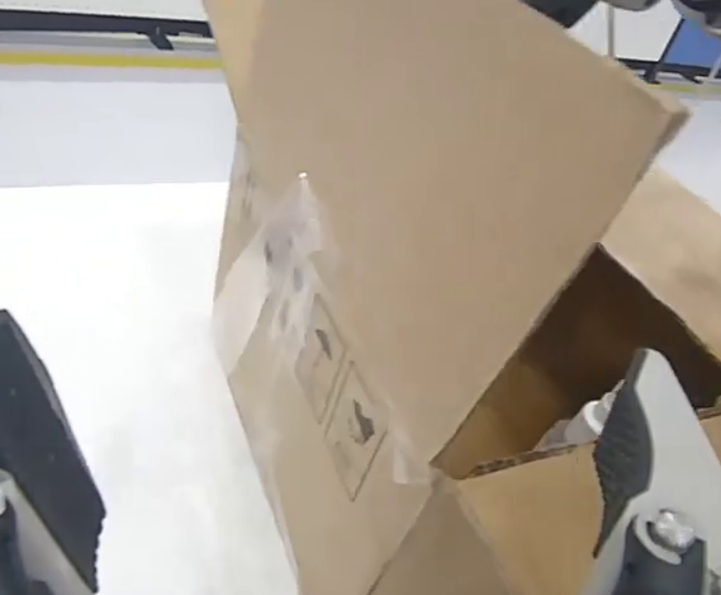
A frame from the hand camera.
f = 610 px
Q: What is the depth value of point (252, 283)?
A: 315 mm
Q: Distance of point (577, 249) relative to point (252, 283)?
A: 207 mm
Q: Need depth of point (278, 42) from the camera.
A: 276 mm
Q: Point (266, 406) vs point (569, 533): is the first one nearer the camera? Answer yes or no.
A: No
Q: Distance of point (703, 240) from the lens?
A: 376 mm
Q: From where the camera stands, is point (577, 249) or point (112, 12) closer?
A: Point (577, 249)
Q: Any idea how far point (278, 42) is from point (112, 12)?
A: 2328 mm
